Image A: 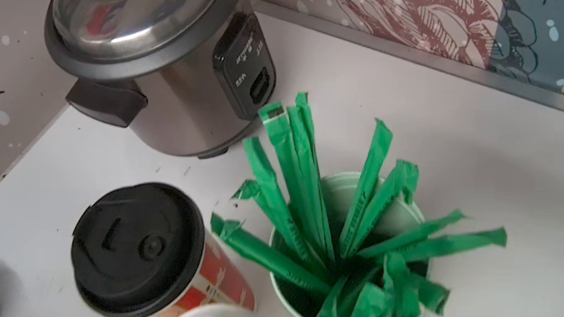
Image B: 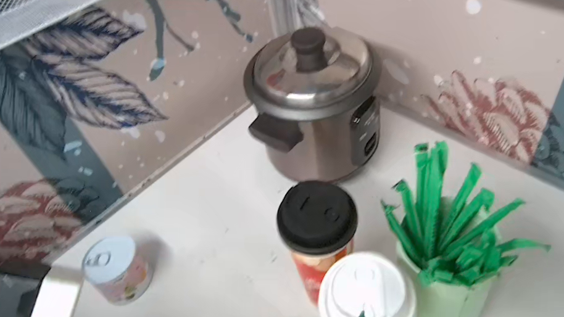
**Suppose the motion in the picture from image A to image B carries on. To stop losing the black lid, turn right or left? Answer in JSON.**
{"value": "right"}

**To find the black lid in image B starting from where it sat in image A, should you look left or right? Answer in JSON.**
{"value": "right"}

